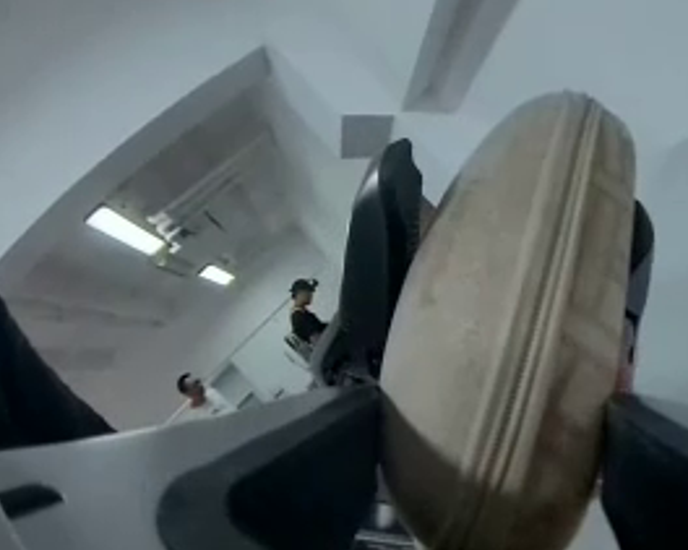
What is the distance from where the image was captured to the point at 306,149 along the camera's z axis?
3.29 meters

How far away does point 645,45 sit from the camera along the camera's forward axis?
61.8 cm

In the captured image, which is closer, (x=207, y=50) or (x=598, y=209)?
(x=598, y=209)

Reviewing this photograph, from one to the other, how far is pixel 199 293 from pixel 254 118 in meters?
3.45

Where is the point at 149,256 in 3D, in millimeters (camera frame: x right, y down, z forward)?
(-2105, -147, 4402)

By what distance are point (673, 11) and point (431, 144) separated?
1018 millimetres

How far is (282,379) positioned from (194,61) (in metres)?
5.40

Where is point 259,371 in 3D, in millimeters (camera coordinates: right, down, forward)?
(-1326, 1479, 6423)

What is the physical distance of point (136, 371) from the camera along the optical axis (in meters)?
6.40

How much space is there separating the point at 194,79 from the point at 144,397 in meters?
6.01

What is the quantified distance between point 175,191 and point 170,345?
3.17 metres

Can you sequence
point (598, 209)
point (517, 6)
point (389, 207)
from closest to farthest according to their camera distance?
point (598, 209) → point (389, 207) → point (517, 6)

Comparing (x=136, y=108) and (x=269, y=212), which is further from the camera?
(x=269, y=212)

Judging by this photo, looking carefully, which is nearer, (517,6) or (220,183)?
(517,6)

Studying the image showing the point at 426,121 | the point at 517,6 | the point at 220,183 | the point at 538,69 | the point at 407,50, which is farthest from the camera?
the point at 220,183

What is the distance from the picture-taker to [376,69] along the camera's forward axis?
139.4cm

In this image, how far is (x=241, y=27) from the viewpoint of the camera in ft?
5.37

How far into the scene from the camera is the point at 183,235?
452.4 cm

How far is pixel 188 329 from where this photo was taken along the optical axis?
21.334 feet

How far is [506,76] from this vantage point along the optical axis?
1.07 m

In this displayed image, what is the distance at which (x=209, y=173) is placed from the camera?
12.892ft

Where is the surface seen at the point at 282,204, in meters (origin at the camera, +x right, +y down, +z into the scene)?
(-0.971, -1.065, 6.299)

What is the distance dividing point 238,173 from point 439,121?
10.150 feet
